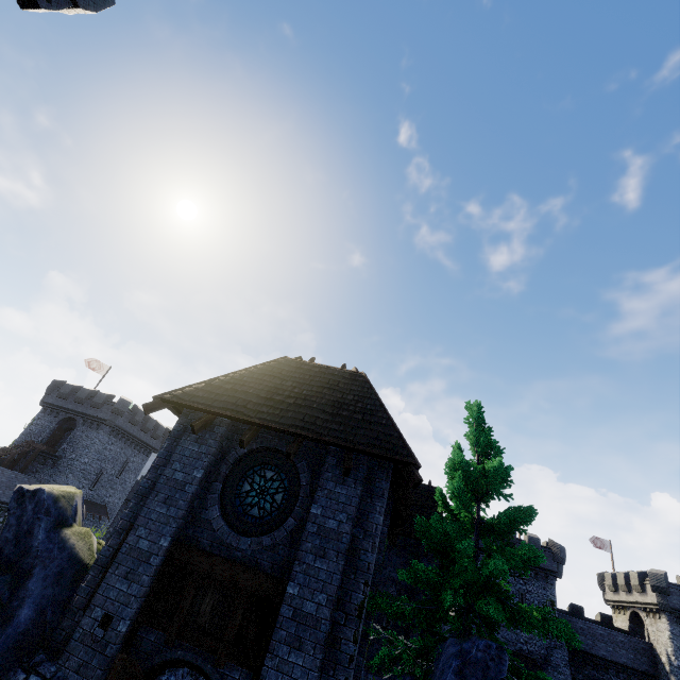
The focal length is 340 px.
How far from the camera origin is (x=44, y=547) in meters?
7.67

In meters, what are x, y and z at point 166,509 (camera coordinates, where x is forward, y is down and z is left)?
(7.89, 3.93, 4.03)

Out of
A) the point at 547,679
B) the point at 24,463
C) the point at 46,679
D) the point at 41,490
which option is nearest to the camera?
the point at 46,679

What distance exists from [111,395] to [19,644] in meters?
40.4

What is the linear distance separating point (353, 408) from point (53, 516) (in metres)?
7.78

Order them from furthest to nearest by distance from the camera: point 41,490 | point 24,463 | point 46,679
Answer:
point 24,463, point 41,490, point 46,679

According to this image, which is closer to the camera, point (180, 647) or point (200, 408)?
point (180, 647)

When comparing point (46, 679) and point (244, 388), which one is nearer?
point (46, 679)

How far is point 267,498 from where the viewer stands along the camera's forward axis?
8.41 meters

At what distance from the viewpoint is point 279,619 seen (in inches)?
258

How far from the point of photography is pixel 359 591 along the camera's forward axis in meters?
6.87

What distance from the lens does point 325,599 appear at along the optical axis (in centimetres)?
668

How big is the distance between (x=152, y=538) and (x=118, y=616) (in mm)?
1384

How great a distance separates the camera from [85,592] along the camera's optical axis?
7.24 m

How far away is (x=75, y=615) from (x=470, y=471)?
10186 mm

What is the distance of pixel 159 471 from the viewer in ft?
28.3

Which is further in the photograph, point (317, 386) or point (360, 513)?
point (317, 386)

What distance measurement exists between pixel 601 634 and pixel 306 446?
158 ft

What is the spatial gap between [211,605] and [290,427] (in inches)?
153

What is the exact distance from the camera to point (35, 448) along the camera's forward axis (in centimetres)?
3747

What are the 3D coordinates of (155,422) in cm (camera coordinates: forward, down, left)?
(4488, 1087, 2433)

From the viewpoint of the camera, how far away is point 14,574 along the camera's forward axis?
739 centimetres

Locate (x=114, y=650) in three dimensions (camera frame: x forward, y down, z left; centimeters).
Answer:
(650, 594, 432)
